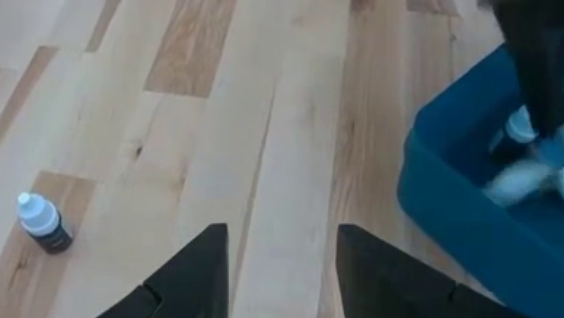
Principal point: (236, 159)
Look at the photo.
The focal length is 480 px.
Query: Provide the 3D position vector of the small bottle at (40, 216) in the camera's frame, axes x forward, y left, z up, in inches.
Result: (9.3, 3.9, -1.1)
